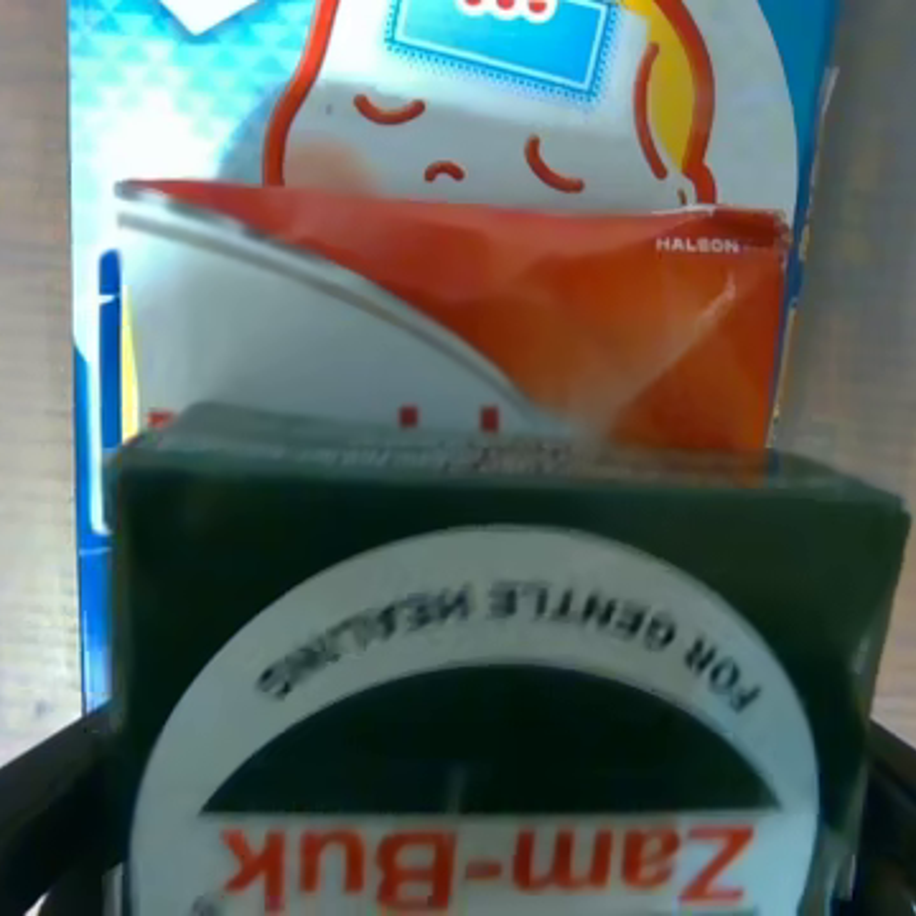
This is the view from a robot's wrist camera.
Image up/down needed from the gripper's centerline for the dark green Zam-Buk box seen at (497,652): Up.
